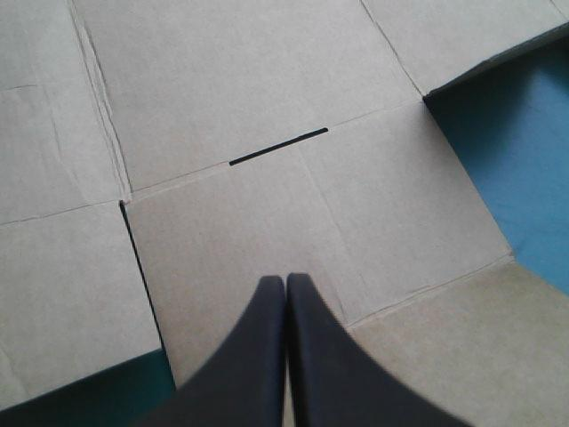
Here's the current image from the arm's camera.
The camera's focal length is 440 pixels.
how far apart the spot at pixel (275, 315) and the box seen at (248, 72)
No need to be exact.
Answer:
19 cm
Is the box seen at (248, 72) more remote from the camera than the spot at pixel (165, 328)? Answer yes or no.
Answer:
yes
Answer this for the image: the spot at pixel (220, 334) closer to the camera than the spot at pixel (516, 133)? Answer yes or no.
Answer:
yes
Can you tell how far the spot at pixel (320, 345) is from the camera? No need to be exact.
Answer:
8 cm
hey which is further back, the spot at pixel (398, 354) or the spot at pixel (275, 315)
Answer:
the spot at pixel (398, 354)
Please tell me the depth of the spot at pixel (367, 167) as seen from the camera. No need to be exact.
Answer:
24 cm
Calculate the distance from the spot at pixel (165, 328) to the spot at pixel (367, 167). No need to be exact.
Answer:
13 cm
